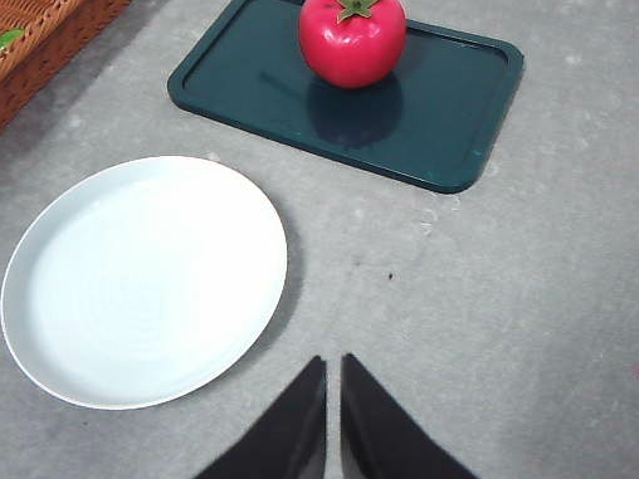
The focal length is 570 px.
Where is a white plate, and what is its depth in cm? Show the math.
Pixel: (146, 279)
Edges: (19, 365), (268, 199)
Size in the image = sqrt((268 - 19)**2 + (365 - 199)**2) = 299 px
Physical size ~ 18.3 cm
Distance = focal length * physical size / size in the image = 570 * 18.3 / 299 = 34.9 cm
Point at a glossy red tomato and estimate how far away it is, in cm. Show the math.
Pixel: (352, 34)
Edges: (302, 54), (404, 12)
Size in the image = sqrt((404 - 302)**2 + (54 - 12)**2) = 110 px
Physical size ~ 8.2 cm
Distance = focal length * physical size / size in the image = 570 * 8.2 / 110 = 42.5 cm
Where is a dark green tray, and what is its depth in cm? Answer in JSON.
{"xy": [447, 103], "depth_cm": 44.9}
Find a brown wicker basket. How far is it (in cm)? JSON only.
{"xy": [6, 14], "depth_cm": 53.0}
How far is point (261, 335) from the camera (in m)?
0.361
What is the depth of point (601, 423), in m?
0.323
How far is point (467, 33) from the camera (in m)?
0.485
